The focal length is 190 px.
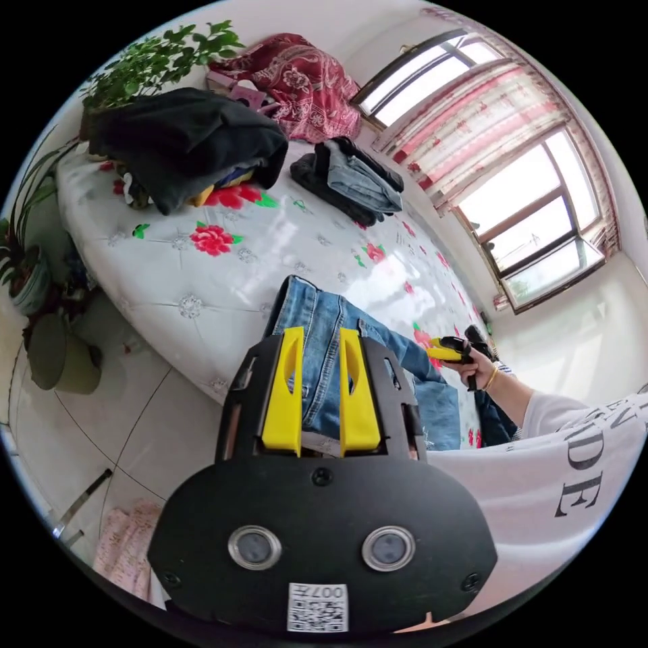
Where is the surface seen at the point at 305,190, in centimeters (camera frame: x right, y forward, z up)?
(-9.2, 67.1, 59.0)

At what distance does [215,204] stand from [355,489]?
59.8 cm

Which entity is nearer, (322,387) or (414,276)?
(322,387)

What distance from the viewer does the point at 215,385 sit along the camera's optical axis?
0.29 m

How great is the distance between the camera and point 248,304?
348mm

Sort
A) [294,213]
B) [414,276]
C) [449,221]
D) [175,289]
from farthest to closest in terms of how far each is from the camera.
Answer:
[449,221], [414,276], [294,213], [175,289]

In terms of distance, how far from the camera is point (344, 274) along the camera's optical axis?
1.910 feet

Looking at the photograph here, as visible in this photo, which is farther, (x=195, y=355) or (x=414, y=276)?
(x=414, y=276)

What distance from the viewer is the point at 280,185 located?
1.914 feet

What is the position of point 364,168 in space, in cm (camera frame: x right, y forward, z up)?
(15.5, 60.3, 66.3)

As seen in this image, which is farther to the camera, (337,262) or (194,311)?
(337,262)

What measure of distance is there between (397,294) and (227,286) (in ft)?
2.13

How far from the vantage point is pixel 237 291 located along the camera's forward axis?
345 mm

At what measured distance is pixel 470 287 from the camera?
2340mm

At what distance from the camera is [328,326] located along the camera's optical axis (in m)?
0.35

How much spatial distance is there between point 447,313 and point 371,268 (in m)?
0.80

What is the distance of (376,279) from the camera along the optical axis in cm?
69.8

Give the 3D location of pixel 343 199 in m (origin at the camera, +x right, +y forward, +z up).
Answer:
(0.071, 0.728, 0.581)

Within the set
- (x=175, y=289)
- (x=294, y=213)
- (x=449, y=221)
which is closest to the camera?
(x=175, y=289)

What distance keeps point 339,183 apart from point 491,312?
333.1 cm

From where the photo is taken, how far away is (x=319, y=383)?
29.3cm

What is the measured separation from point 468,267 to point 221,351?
10.081ft

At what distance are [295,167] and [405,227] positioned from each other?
114.1 centimetres
